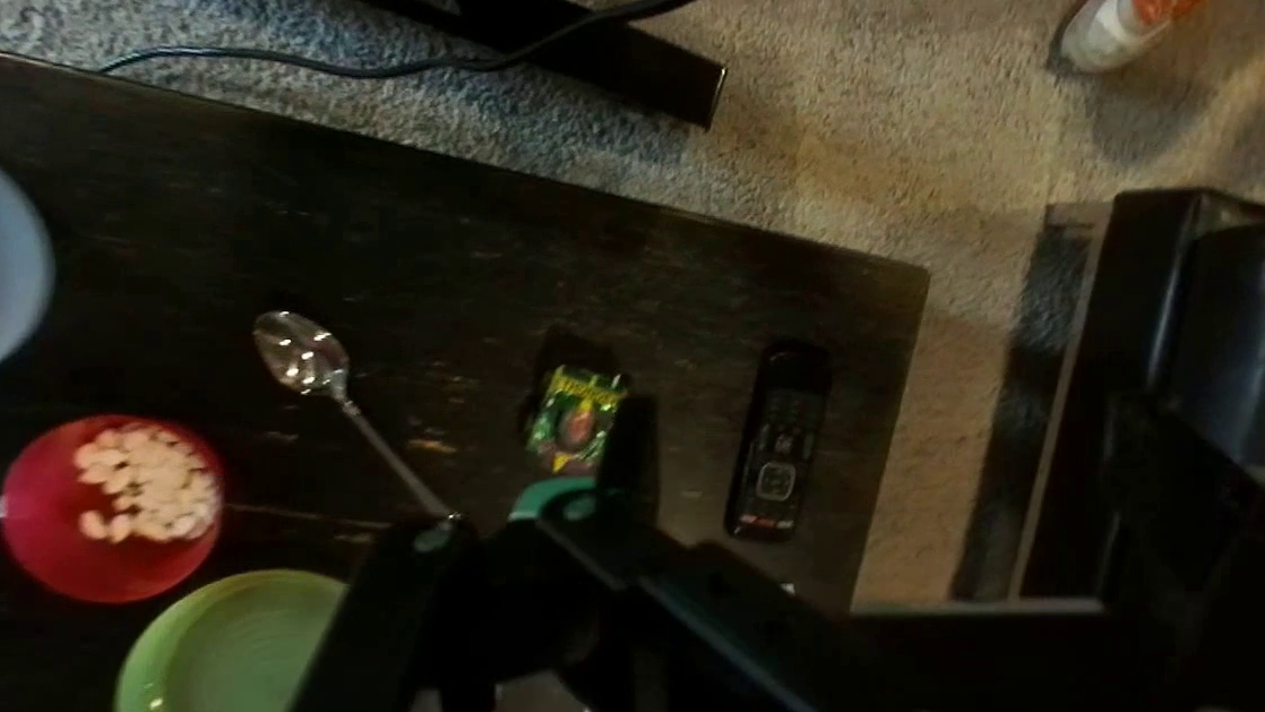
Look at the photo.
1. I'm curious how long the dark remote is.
It comes to about 157 millimeters.
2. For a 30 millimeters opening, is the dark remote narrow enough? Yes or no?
no
